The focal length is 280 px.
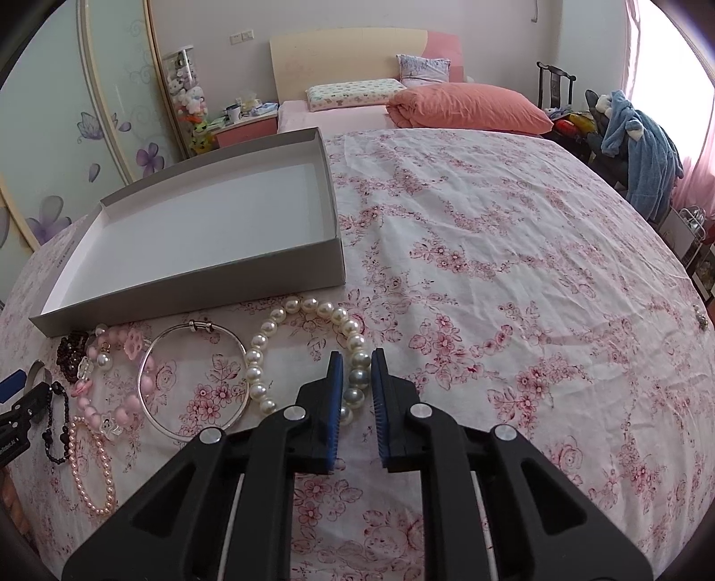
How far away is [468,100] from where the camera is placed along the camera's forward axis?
858 mm

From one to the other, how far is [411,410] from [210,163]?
319 mm

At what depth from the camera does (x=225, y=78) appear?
1.416 meters

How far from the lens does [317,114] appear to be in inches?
52.99

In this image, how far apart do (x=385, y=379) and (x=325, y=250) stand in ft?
0.234

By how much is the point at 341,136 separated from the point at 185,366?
0.320 m

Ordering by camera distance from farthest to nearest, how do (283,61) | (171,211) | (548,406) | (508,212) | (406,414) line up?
(283,61)
(171,211)
(508,212)
(548,406)
(406,414)

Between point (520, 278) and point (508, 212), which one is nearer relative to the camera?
point (520, 278)

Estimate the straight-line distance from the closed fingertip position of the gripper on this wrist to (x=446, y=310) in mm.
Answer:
56

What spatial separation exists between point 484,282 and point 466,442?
11.2 cm

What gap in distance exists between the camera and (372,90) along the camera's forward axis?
4.578 feet

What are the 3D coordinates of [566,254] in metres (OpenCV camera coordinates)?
(0.162, -0.028, 0.166)

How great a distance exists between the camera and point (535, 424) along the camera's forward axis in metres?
0.098

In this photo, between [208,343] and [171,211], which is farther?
[171,211]

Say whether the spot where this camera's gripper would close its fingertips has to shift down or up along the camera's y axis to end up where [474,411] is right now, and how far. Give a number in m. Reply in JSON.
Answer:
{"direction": "down", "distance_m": 0.018}

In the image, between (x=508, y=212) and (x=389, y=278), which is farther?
(x=508, y=212)

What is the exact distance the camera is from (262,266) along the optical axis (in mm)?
133

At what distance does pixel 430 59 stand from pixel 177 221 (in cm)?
219.7

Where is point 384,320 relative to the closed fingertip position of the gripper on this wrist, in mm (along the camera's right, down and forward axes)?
(13, -21, 13)

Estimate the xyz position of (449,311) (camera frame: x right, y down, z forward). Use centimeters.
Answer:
(5.0, 1.1, 14.3)

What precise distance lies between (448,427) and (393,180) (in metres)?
0.218

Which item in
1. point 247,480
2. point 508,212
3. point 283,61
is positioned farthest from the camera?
point 283,61

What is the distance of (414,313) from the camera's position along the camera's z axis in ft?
0.471

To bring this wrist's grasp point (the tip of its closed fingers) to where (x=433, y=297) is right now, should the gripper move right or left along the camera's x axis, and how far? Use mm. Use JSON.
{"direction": "right", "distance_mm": 41}

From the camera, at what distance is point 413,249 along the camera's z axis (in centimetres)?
17.5

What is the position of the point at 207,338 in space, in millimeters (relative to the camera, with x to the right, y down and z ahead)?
(-87, 28, 141)

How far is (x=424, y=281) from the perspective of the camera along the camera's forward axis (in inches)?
6.19
